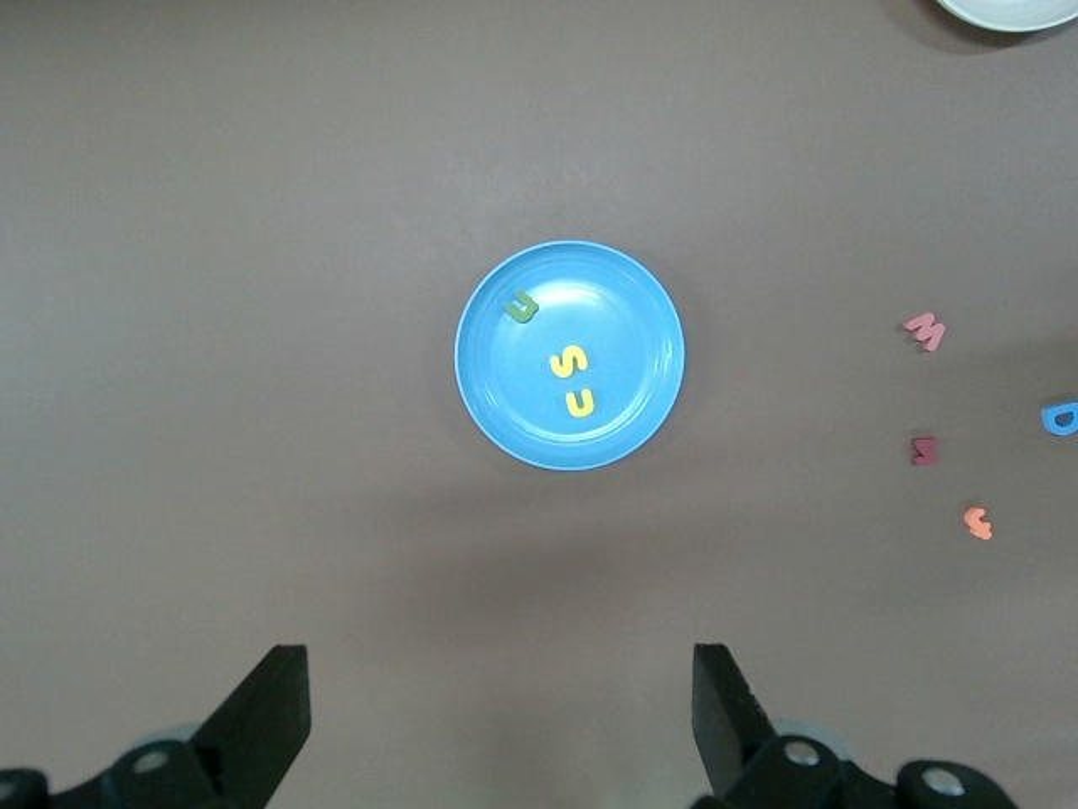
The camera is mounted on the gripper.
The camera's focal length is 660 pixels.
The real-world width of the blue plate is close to 19.6 cm.
